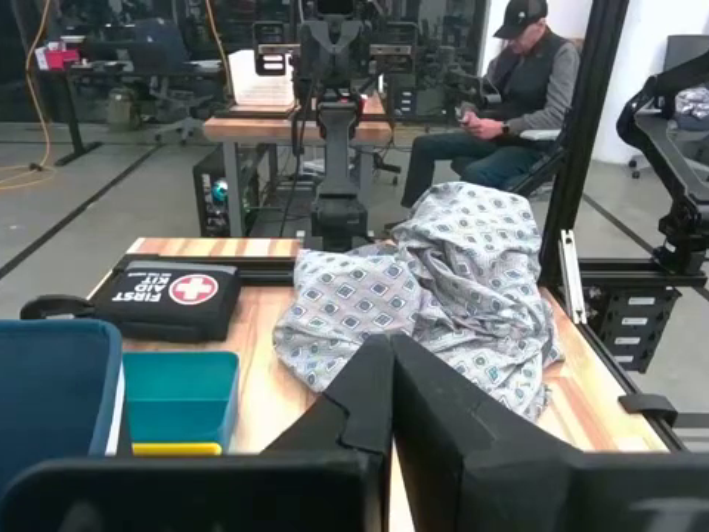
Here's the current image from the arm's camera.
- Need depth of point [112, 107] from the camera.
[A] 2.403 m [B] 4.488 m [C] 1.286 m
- B
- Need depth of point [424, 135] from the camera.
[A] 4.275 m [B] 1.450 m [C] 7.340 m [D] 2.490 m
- D
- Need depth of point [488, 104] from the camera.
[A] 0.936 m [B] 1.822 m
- B
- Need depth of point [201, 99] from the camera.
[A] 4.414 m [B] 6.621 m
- A
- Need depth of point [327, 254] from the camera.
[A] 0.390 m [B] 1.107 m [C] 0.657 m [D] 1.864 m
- C
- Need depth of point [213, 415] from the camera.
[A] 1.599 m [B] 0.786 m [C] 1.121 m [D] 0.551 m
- D
